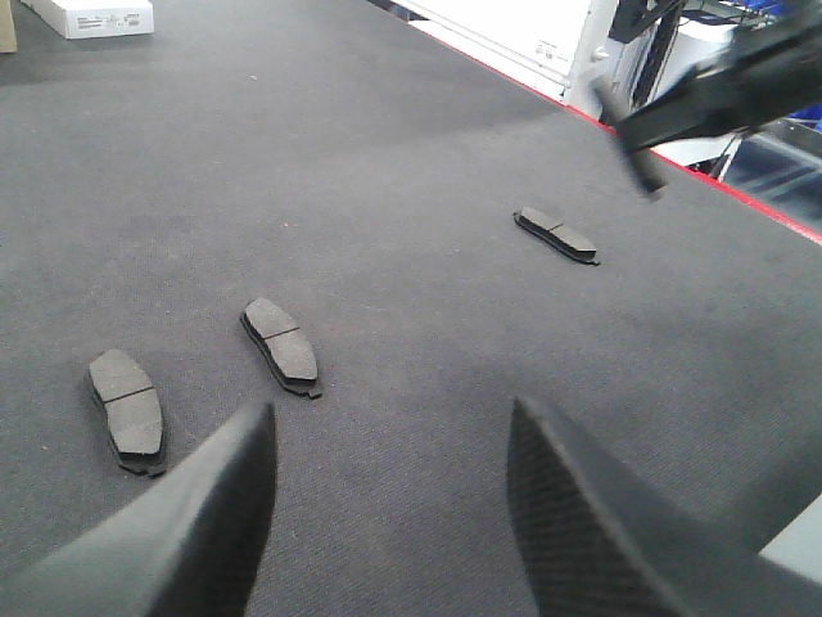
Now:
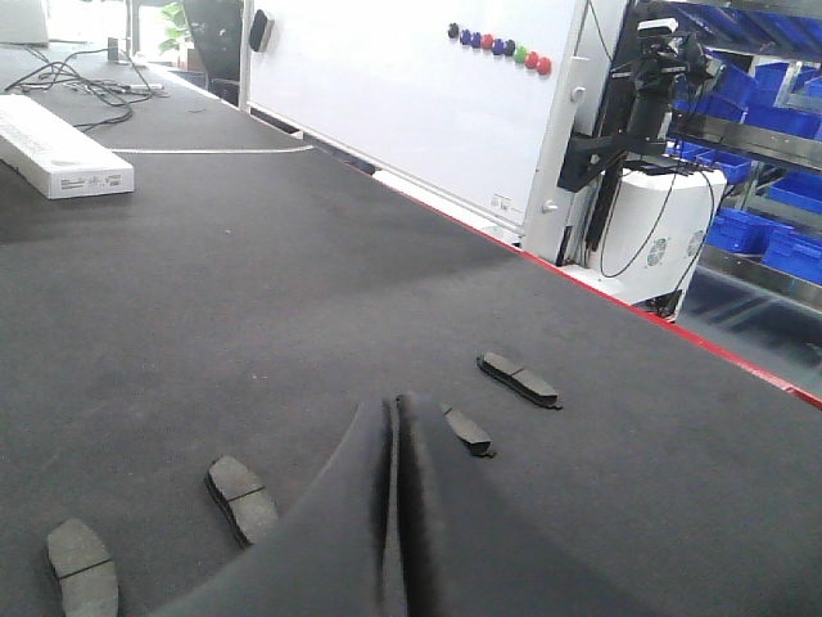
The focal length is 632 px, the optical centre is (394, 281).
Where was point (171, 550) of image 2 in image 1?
[210, 381]
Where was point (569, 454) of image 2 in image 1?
[605, 308]
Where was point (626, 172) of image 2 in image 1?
[683, 22]
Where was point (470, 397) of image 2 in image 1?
[505, 251]
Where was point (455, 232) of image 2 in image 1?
[494, 83]
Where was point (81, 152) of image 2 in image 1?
out of view
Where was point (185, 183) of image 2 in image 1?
[207, 25]
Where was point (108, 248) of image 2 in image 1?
[131, 92]
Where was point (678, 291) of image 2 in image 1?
[725, 155]
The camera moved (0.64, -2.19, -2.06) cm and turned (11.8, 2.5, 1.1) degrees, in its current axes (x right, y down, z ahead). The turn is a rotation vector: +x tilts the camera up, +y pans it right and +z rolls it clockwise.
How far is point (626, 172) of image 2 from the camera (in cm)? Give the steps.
In image 1: (683, 22)
Lens distortion: small
Without the rotation = (683, 22) rotated by (-11.8, -2.5, -1.1) degrees = (631, 163)
Shift in y = 163 - 172 = -9 px, too small to triangulate
Depth by eye ≈ 198.3 cm
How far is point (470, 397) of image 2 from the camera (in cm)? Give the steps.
In image 1: (505, 251)
Lens distortion: small
Without the rotation = (505, 251) rotated by (-11.8, -2.5, -1.1) degrees = (478, 380)
Shift in y = 380 - 397 = -17 px
Pixels from centre = 380 - 281 = 99 px
Depth = (focal length * move down - pixels from centre * move ahead) / shift = (632 * (-2.19) - 99 * (-2.06)) / (-17) = (-1384.08 - (-203.94)) / (-17) = -1180.14 / (-17) = 69.4 cm
